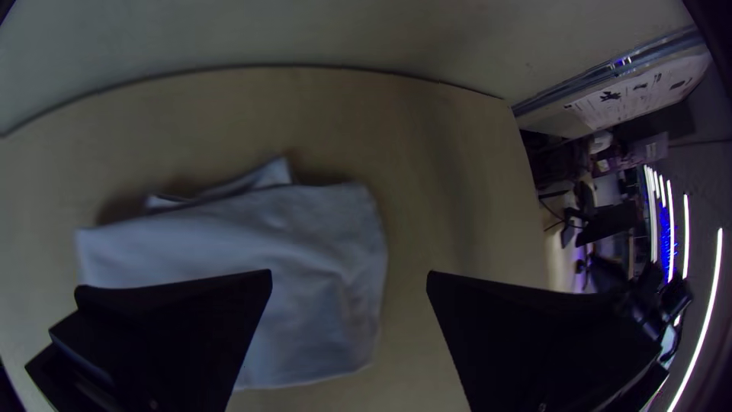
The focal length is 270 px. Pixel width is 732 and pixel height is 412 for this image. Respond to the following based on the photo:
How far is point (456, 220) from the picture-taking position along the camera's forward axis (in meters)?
0.434

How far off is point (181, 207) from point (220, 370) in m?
0.248

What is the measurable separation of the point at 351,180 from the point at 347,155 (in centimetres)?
3.7

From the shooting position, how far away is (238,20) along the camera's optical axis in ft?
0.732

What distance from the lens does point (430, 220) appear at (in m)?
0.407

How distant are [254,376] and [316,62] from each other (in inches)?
16.81

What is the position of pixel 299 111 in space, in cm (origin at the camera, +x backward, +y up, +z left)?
(-34.5, 13.6, 6.9)

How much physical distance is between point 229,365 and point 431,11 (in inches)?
16.13

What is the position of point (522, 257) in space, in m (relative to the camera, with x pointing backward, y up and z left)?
(-0.525, -0.116, -0.414)

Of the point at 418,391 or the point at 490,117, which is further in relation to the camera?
the point at 490,117

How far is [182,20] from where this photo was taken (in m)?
0.187

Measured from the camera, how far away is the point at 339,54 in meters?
0.341

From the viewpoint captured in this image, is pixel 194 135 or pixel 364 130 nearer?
pixel 194 135

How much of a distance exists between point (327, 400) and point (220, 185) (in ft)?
0.999

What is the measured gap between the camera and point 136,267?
0.217 m

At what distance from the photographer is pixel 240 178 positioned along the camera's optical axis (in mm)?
289

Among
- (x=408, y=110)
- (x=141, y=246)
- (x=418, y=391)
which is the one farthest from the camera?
(x=408, y=110)

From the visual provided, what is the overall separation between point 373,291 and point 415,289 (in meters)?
0.074

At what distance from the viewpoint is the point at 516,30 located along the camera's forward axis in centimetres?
30.7

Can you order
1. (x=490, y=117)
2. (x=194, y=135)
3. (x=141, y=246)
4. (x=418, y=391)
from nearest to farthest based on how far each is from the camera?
(x=141, y=246), (x=194, y=135), (x=418, y=391), (x=490, y=117)

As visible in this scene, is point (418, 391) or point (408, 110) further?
point (408, 110)

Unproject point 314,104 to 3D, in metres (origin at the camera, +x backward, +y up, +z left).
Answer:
(-0.358, 0.152, 0.050)

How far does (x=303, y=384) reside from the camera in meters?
0.270
